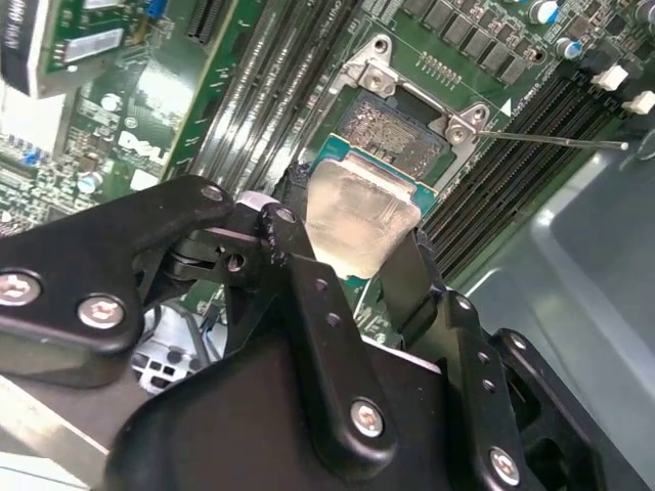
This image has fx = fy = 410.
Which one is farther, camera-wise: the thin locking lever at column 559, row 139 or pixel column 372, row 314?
pixel column 372, row 314
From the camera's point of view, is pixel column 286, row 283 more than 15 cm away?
nope
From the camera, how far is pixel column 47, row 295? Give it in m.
0.058
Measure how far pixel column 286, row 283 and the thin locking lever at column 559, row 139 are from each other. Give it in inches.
6.7
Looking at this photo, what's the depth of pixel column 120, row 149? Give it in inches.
7.8
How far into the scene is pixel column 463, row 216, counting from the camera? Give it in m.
0.214
